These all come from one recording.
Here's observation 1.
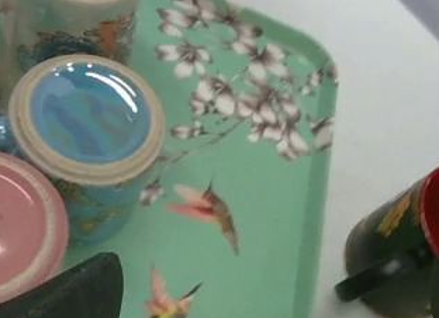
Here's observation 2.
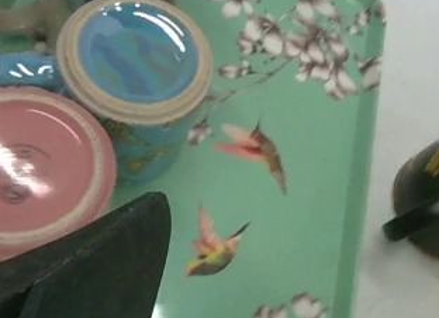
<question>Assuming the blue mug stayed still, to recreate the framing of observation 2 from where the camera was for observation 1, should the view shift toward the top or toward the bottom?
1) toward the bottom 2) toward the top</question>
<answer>1</answer>
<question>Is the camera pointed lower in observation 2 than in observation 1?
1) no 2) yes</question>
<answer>2</answer>
